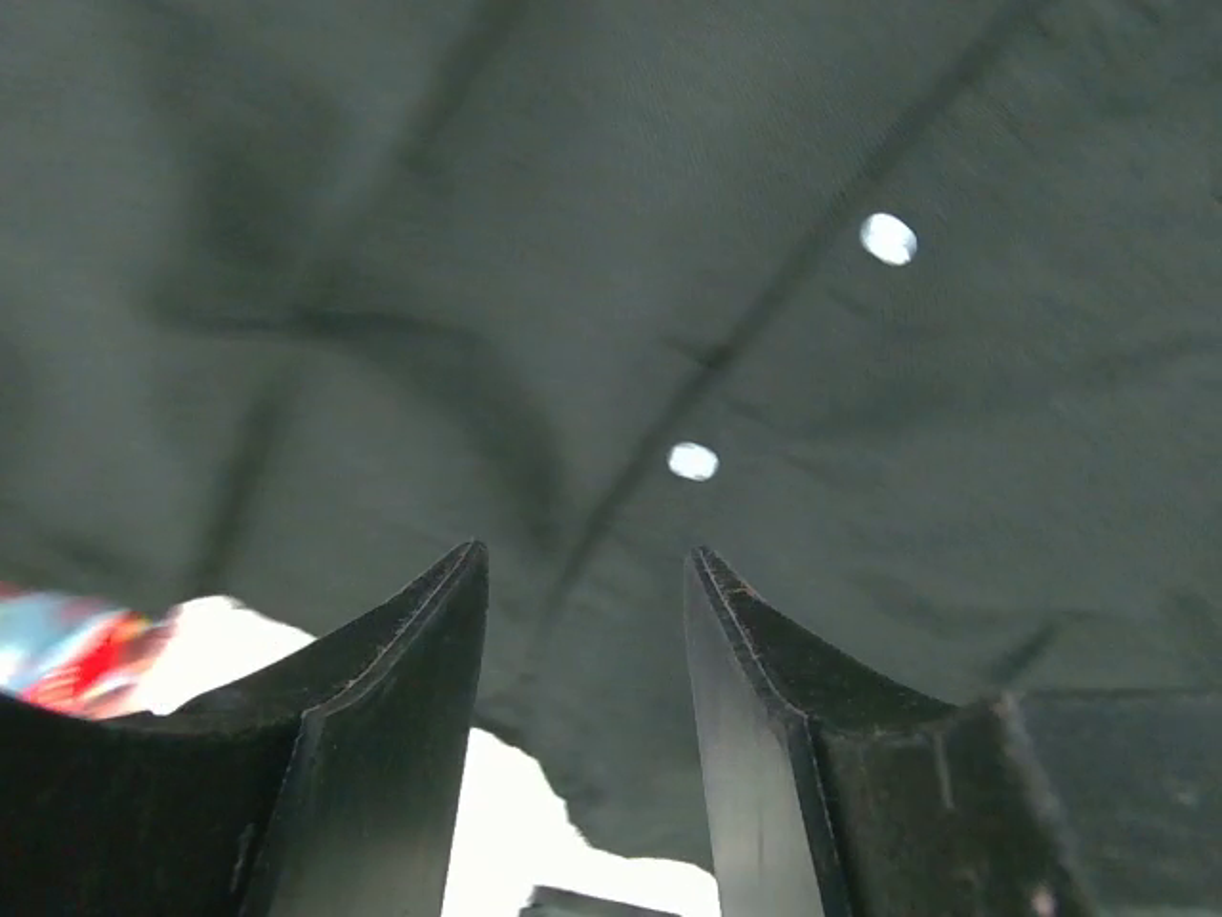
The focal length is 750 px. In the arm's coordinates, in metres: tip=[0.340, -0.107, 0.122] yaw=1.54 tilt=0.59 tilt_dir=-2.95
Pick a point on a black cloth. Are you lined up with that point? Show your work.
Black cloth: at (379, 281)
Going straight down, the gripper lands at: (641, 434)
Gap right in the picture ~ -0.082 m
Gap up in the picture ~ 0.049 m
Picture right, in the arm's axes = (cos(yaw), sin(yaw)) = (cos(1.54), sin(1.54)) = (0.031, 1.000)
Picture up, in the arm's axes = (-sin(yaw), cos(yaw)) = (-1.000, 0.031)
Move = gap right * picture right + gap up * picture up = -0.082 * (0.031, 1.000) + 0.049 * (-1.000, 0.031) = (-0.052, -0.080) m
Target = tip + move = (0.340, -0.107) + (-0.052, -0.080) = (0.288, -0.187) m
Distance to move = sqrt((-0.052)**2 + (-0.080)**2) = 0.095 m
Lined up (within 0.02 m)? 0.095 >= 0.02, so no
